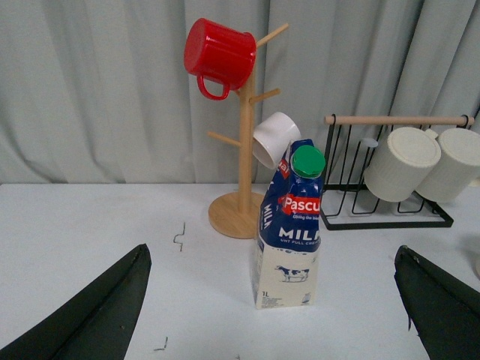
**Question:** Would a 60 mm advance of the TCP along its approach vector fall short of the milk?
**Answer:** yes

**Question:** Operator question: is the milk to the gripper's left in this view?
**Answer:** no

